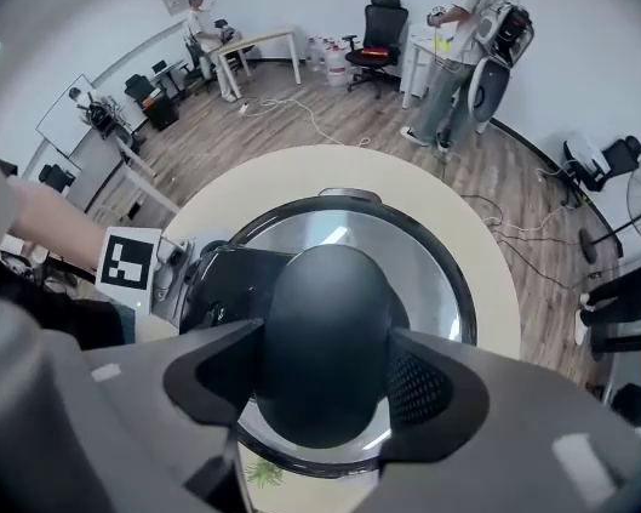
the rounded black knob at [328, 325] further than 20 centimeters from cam no
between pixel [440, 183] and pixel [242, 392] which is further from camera pixel [440, 183]
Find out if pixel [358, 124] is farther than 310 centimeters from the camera no
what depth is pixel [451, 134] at 117.7 centimeters
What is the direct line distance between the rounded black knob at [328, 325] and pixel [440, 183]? 51.8 centimeters
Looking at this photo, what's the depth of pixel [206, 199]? 47.5 centimeters
